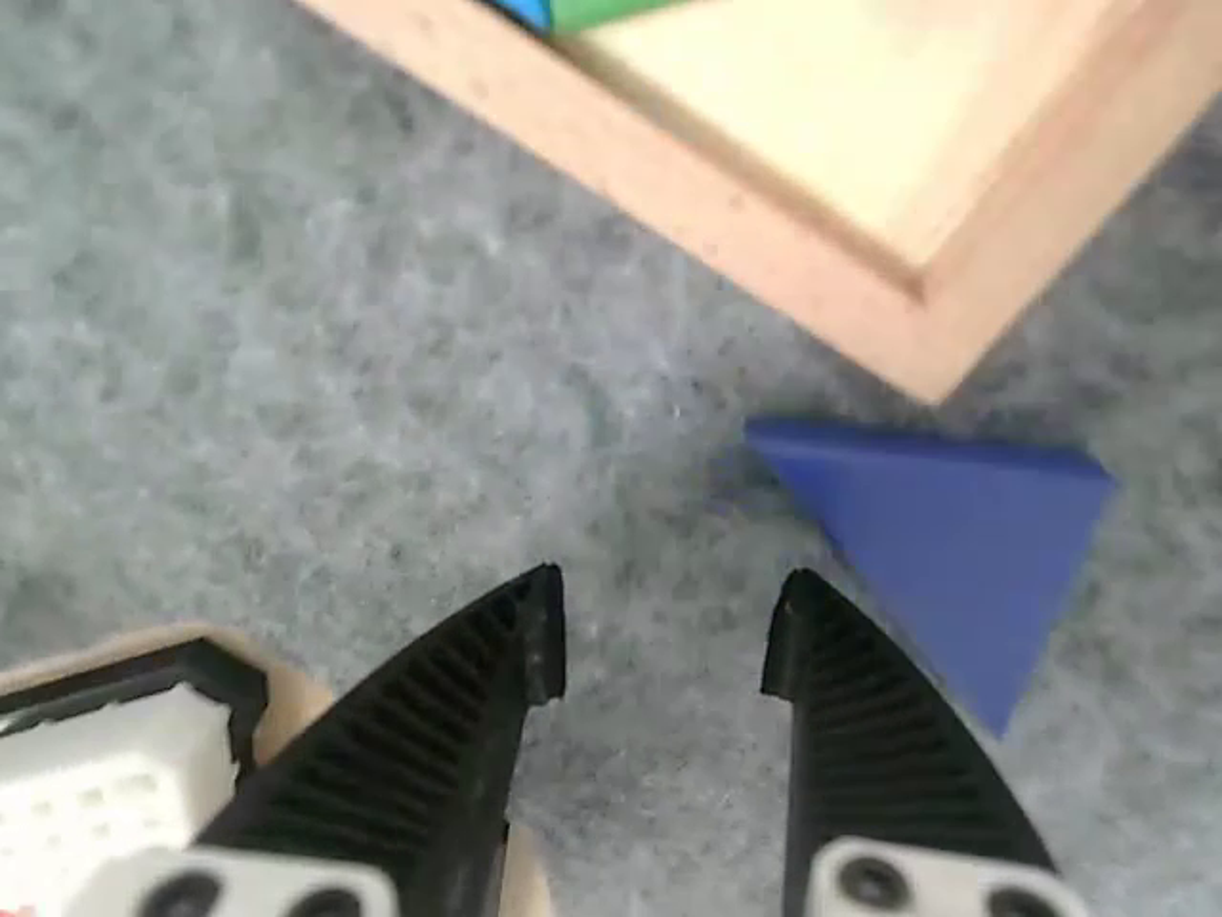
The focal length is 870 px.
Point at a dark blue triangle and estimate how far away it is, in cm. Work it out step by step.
Location: (949, 537)
Edge pixels: (868, 583), (1038, 447)
Apparent span = sqrt((1038 - 868)^2 + (583 - 447)^2) = 218 px
Physical span: about 3.2 cm
Depth = focal length * physical span / apparent span = 870 * 3.2 / 218 = 12.8 cm
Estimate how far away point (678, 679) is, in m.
0.150
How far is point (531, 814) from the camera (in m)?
0.169
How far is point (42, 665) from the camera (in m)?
0.154
